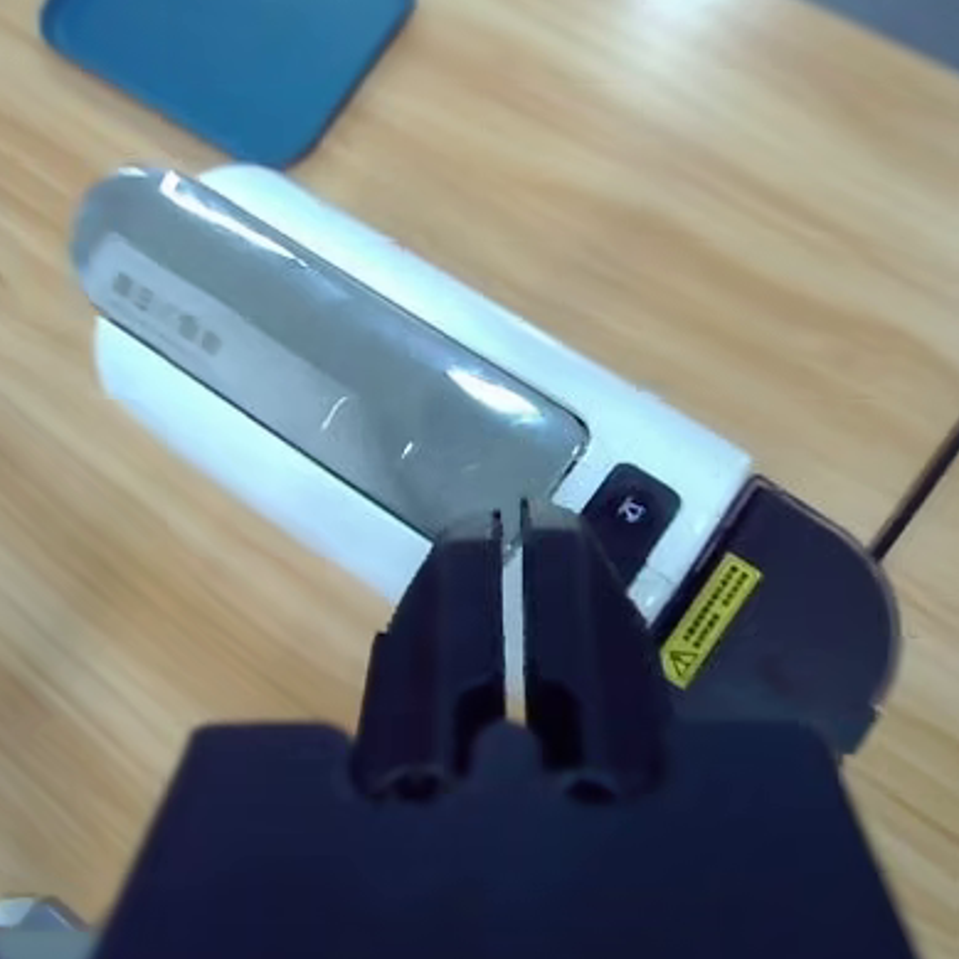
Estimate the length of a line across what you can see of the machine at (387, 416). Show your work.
Physical span ≈ 28.1 cm
Edge pixels: (74, 231), (874, 705)
Span in the image = √((874 - 74)² + (705 - 231)²) = 930 px
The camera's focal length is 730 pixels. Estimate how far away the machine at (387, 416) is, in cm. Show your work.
Distance from the camera = focal length · physical span / span in the image = 730 · 28.1 / 930 = 22.1 cm
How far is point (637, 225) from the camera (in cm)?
43.0
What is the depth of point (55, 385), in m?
0.467
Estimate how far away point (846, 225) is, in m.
0.414
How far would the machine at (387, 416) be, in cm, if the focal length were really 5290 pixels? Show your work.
Distance from the camera = focal length · physical span / span in the image = 5290 · 28.1 / 930 = 159.8 cm
